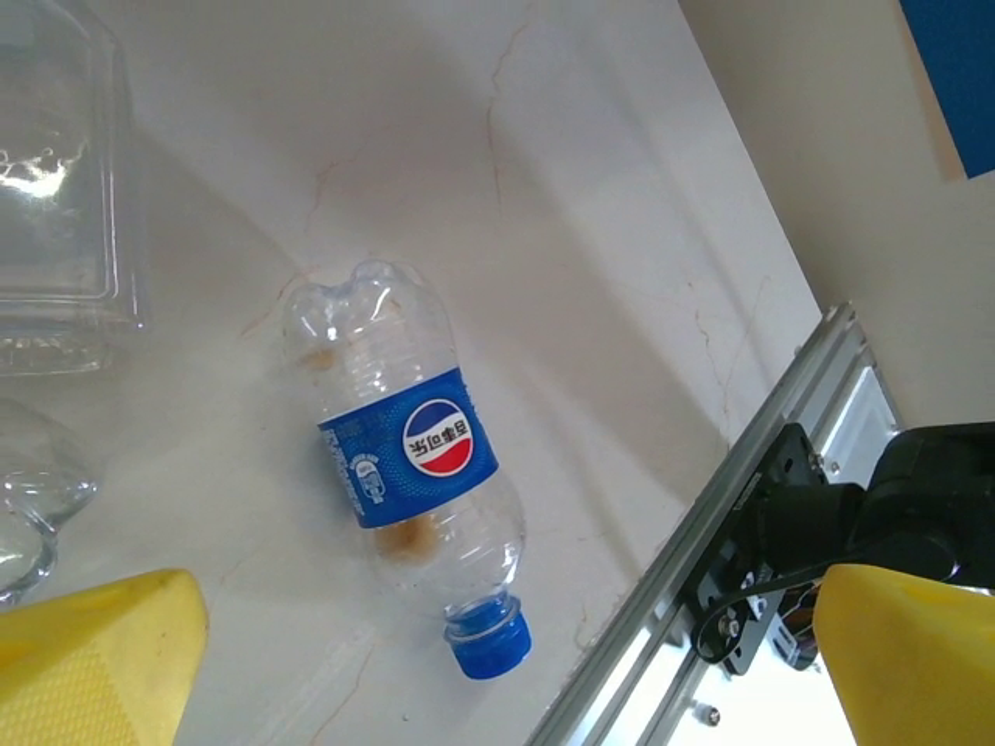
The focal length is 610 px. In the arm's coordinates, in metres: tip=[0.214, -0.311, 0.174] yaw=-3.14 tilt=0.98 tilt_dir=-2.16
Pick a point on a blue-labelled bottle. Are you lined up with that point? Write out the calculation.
Blue-labelled bottle: pixel (412, 467)
Going straight down, the gripper lands at: (221, 583)
Offset right in the picture ≈ 0.042 m
Offset up in the picture ≈ 0.037 m
Picture right, in the arm's axes = (cos(yaw), sin(yaw)) = (cos(-3.14), sin(-3.14)) = (-1.000, -0.002)
Picture up, in the arm's axes = (-sin(yaw), cos(yaw)) = (0.002, -1.000)
Move = offset right × picture right + offset up × picture up = 0.042 × (-1.000, -0.002) + 0.037 × (0.002, -1.000) = (-0.042, -0.037) m
Target = tip + move = (0.214, -0.311) + (-0.042, -0.037) = (0.172, -0.348) m
Distance to move = √((-0.042)² + (-0.037)²) = 0.056 m
Lined up (within 0.02 m)? 0.056 ≥ 0.02, so no
